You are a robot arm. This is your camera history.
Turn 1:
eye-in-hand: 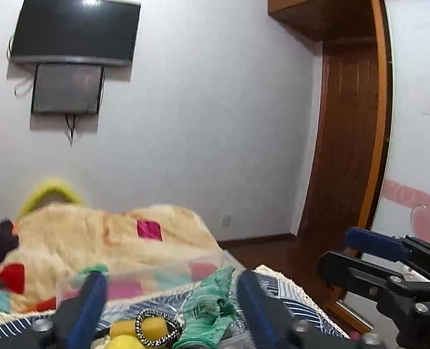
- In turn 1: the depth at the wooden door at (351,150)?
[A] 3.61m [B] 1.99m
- B
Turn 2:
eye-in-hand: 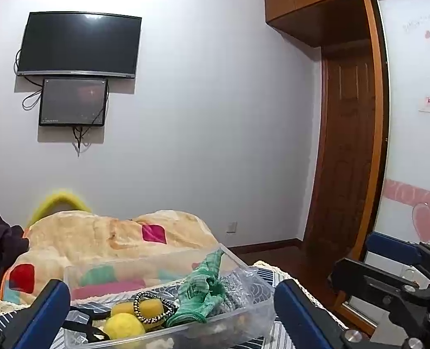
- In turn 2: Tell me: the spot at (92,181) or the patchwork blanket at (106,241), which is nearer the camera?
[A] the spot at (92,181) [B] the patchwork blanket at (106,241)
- B
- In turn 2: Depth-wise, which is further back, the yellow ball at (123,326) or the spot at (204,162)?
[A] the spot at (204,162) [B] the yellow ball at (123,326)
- A
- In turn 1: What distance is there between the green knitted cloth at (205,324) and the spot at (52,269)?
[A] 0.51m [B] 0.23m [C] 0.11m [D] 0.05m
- A
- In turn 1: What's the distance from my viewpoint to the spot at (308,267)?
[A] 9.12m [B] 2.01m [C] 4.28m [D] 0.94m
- B
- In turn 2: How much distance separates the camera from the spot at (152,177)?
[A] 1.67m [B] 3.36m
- A
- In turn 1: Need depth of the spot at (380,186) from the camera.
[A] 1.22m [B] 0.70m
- A
